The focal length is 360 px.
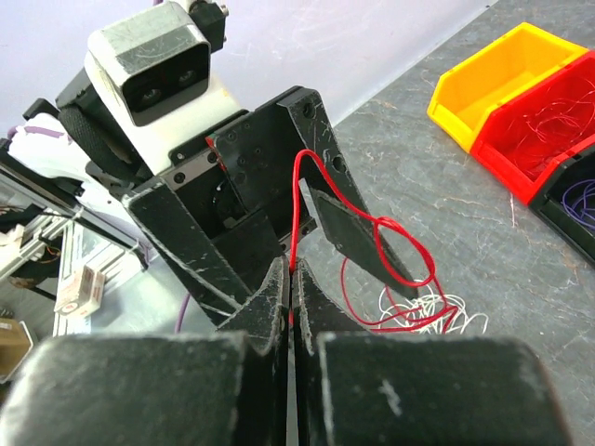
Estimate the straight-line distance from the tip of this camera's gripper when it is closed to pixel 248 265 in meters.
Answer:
0.071

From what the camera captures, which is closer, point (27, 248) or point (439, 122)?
point (439, 122)

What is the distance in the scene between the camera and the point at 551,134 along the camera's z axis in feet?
1.649

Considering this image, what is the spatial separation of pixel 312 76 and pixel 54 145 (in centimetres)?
52.9

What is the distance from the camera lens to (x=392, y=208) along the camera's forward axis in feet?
1.893

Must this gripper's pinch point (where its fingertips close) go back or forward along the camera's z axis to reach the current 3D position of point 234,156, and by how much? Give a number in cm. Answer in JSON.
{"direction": "forward", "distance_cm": 3.7}

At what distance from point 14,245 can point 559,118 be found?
4.855 ft

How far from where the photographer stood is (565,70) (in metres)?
0.463

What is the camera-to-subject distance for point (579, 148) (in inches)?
15.76

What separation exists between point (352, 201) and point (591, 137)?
37.4cm

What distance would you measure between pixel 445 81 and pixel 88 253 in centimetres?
93.0

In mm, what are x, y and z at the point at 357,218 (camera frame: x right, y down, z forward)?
(32, -2, 188)

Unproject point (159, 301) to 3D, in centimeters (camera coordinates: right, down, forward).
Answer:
(-27.6, 15.8, 73.3)

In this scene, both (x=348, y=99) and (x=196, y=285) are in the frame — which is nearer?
(x=196, y=285)

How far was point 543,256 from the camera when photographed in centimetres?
43.4

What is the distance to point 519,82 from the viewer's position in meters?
0.580

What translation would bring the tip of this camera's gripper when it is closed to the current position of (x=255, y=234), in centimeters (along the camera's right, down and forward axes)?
(-2.1, -1.2, 6.2)

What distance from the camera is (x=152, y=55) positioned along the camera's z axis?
14.1cm

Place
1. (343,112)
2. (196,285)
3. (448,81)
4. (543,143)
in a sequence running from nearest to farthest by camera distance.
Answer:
(196,285) < (543,143) < (448,81) < (343,112)

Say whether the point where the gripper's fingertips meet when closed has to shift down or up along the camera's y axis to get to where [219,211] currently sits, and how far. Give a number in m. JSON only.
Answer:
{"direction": "up", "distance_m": 0.025}

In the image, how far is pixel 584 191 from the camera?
16.89 inches

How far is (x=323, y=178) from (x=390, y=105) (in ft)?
1.888

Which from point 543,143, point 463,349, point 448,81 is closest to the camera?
point 463,349

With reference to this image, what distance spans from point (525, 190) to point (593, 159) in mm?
72

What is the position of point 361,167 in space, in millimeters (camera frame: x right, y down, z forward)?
(118, -101, 656)

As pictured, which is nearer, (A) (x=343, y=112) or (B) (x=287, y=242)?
(B) (x=287, y=242)

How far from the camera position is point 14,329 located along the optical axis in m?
2.227
